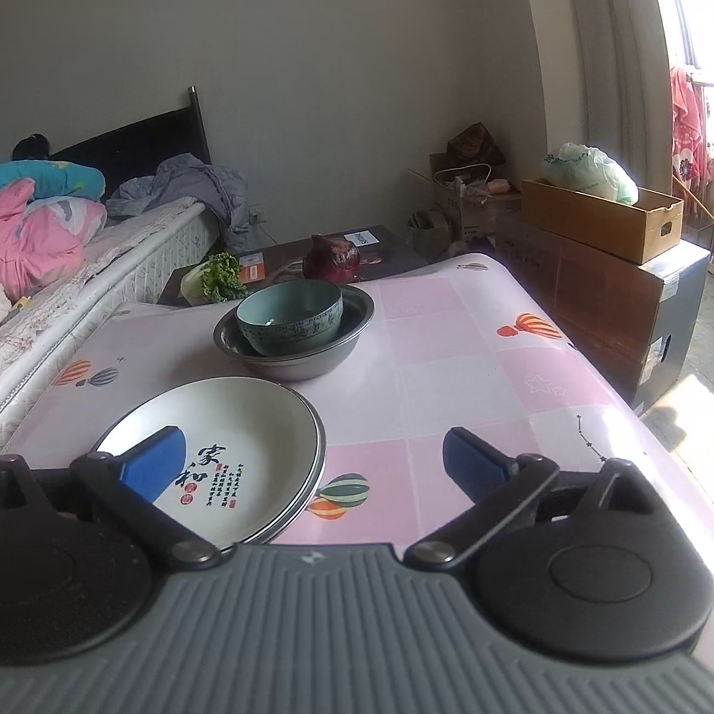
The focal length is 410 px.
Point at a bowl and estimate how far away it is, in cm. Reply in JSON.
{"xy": [274, 335], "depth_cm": 40.2}
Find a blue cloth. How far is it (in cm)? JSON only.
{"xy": [55, 177], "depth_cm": 106.6}
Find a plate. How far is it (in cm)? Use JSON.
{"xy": [253, 437], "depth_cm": 32.6}
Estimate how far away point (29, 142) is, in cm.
148.9
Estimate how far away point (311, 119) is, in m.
1.747
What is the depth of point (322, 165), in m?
1.855
